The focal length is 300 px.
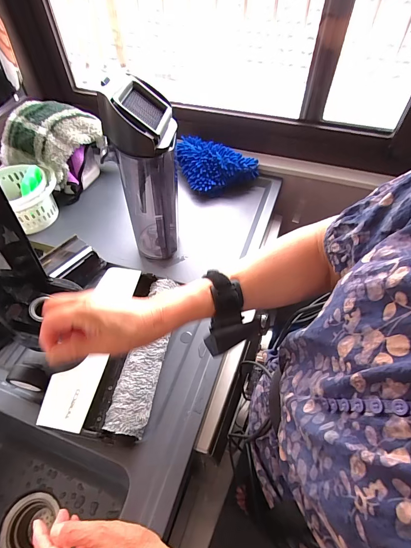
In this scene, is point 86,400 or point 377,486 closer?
point 377,486

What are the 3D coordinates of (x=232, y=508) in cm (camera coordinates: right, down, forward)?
(9.8, 85.3, 107.8)

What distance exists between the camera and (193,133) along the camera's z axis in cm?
77.7

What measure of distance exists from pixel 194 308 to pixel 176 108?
24.44 inches

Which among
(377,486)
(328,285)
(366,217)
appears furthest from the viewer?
(328,285)

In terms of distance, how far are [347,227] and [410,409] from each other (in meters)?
0.188

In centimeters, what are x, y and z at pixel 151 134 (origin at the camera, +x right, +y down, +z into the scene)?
(-7.3, -18.8, 41.6)

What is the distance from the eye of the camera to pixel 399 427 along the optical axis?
0.193 m

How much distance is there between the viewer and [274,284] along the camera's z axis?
1.227 feet

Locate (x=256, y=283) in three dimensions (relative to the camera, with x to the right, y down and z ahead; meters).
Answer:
(0.062, 0.012, 0.370)

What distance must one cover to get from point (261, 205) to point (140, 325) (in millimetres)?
486

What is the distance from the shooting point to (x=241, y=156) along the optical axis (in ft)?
2.407

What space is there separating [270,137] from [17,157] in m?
0.572

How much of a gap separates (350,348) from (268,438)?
0.655ft

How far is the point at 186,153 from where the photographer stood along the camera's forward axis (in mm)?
760

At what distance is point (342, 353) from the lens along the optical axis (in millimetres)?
248

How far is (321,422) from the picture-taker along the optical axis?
25.6cm

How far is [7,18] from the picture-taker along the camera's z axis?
693 mm

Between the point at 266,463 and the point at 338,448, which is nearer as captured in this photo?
the point at 338,448

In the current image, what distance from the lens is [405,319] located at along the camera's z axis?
210 millimetres

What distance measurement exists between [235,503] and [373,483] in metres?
1.137

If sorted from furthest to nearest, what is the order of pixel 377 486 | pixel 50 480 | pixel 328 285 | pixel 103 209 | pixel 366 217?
pixel 103 209, pixel 50 480, pixel 328 285, pixel 366 217, pixel 377 486

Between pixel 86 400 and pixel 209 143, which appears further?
pixel 209 143
